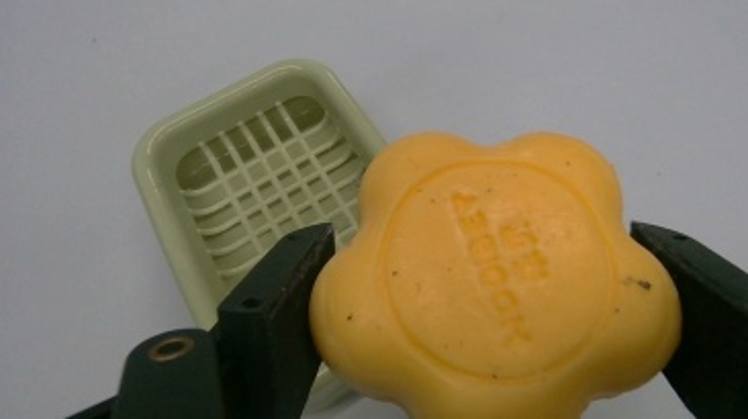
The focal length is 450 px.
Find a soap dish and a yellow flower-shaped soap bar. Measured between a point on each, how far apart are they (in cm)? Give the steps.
Soap dish: pixel (250, 162), depth ~ 18.1 cm
Yellow flower-shaped soap bar: pixel (495, 305), depth ~ 6.2 cm
Gap across the image ~ 9.2 cm
Depth gap = 18.1 - 6.2 = 11.9 cm
Total distance = sqrt(gap across the image**2 + depth gap**2) = sqrt(9.2**2 + 11.9**2) = 15.0 cm
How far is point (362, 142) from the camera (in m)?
0.167
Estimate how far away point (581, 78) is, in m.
0.212
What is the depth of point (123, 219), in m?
0.191
